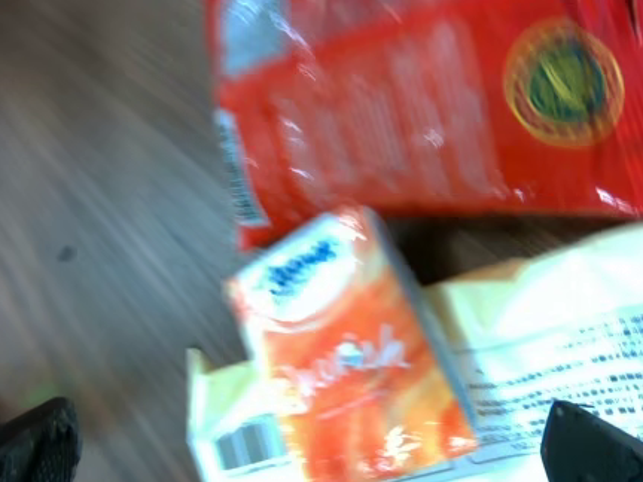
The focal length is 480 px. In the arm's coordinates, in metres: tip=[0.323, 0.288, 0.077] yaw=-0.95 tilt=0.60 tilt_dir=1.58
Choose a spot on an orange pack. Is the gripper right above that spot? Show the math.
Orange pack: pixel (340, 329)
Where the gripper would land: (382, 364)
Offset right in the image ≈ -0.013 m
Offset up in the image ≈ 0.008 m
Image right, in the arm's axes = (cos(yaw), sin(yaw)) = (cos(-0.95), sin(-0.95)) = (0.582, -0.813)
Image up, in the arm's axes = (-sin(yaw), cos(yaw)) = (0.813, 0.582)
Move = offset right × image right + offset up × image up = -0.013 × (0.582, -0.813) + 0.008 × (0.813, 0.582) = (-0.001, 0.015) m
Goal = tip + move = (0.323, 0.288) + (-0.001, 0.015) = (0.322, 0.303) m
Length of the move = √((-0.001)² + 0.015²) = 0.015 m
Lined up (within 0.02 m)? 0.015 < 0.02, so yes
